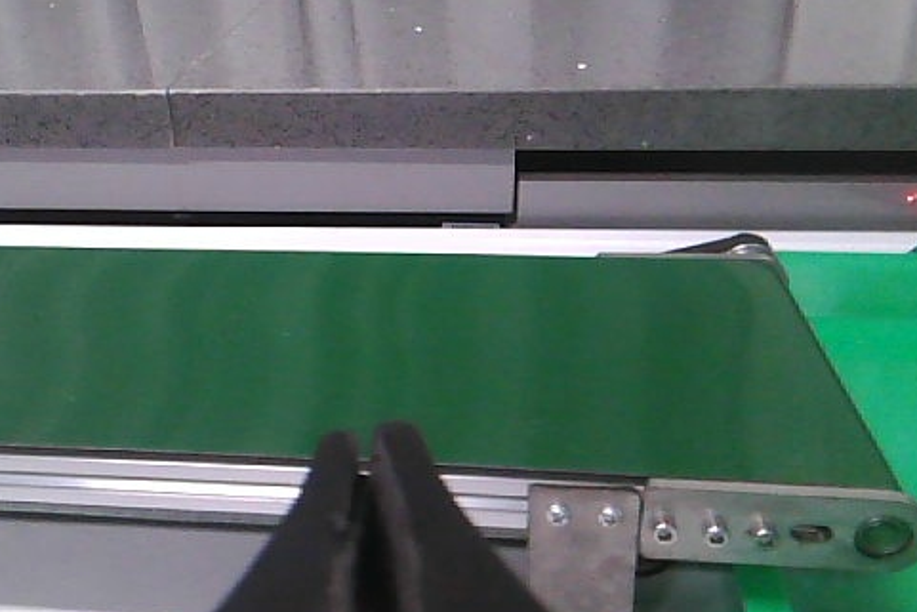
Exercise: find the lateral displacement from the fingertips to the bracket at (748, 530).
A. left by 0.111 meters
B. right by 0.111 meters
B. right by 0.111 meters
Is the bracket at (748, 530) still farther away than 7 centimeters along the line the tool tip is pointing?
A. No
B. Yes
B. Yes
